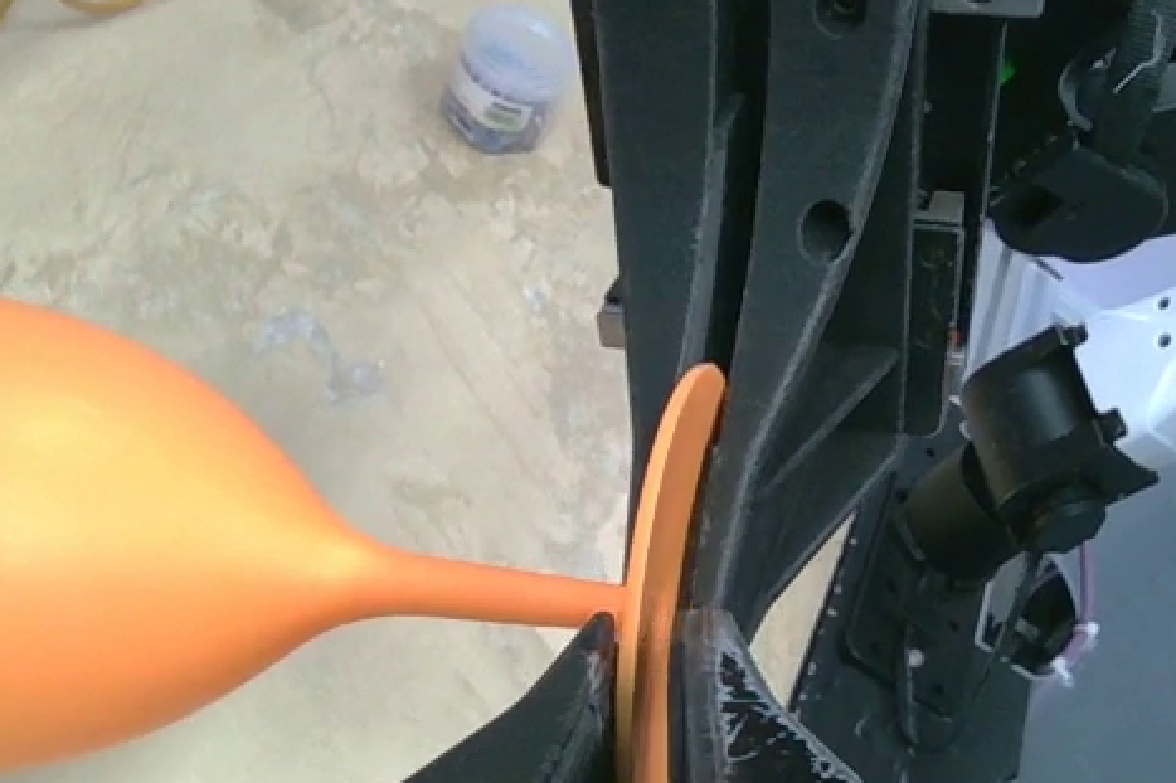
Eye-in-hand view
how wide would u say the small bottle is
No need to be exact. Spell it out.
five centimetres
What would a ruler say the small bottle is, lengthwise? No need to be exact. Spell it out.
eight centimetres
